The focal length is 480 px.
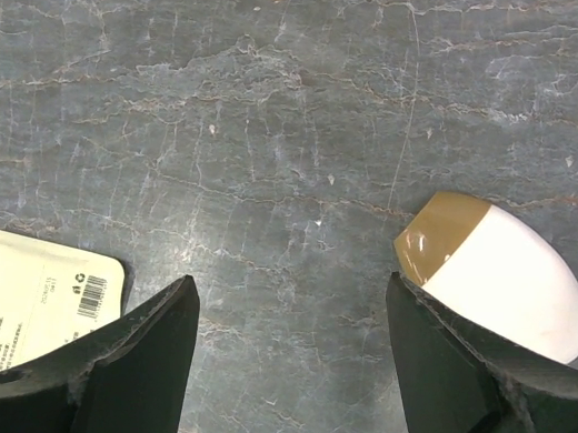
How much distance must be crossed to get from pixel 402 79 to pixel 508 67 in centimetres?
5.6

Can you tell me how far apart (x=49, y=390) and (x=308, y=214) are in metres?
0.200

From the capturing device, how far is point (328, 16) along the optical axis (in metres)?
0.273

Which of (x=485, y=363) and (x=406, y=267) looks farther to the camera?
(x=406, y=267)

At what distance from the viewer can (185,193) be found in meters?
0.269

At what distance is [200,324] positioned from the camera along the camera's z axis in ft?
0.843

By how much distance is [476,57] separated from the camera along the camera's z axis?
10.20 inches

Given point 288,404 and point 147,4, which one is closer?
point 288,404

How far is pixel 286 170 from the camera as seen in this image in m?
0.263

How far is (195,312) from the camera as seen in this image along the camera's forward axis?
5.73 inches

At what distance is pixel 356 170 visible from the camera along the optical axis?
0.848ft

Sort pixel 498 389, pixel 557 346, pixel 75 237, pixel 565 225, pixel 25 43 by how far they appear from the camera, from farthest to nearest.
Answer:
pixel 25 43, pixel 75 237, pixel 565 225, pixel 557 346, pixel 498 389

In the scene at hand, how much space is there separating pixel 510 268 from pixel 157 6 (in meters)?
0.242

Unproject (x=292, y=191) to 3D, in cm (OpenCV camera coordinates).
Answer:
(0.2, -1.3, 26.1)

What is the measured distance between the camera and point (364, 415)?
0.789ft

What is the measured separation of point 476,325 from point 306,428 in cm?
17.1

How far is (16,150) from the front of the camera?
285 mm

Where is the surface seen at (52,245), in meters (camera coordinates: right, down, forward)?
(-0.133, 0.017, 0.272)

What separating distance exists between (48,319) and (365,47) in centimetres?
23.1

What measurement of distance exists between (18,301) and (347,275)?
18.4 cm

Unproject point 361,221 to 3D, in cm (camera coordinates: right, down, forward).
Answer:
(3.9, 0.3, 25.4)

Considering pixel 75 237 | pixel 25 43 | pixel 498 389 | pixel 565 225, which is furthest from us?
pixel 25 43

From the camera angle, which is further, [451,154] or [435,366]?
[451,154]
